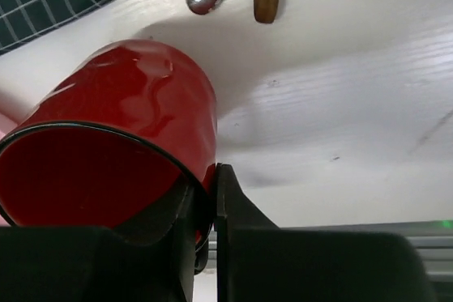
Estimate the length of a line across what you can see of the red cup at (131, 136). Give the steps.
Real span ~ 7.3 cm
Endpoints: (18, 126), (215, 145)
Apparent span = sqrt((215 - 18)**2 + (145 - 126)**2) = 198 px
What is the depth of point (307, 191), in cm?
21.8
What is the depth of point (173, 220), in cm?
8.2
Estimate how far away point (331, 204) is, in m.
0.218
